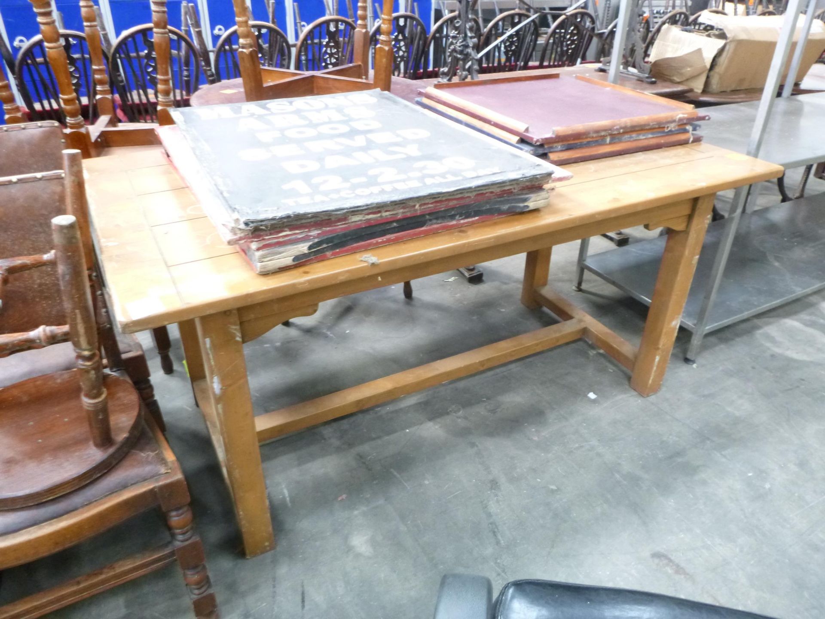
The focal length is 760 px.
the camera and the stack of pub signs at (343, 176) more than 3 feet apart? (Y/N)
Y
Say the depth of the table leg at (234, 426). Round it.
~7 feet
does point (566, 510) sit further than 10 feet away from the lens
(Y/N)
N
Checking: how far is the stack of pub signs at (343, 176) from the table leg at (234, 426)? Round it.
~2 feet
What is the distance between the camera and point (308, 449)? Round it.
~9 feet
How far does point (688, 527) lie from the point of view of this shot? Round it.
~8 feet
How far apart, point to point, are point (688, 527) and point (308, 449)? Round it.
~4 feet
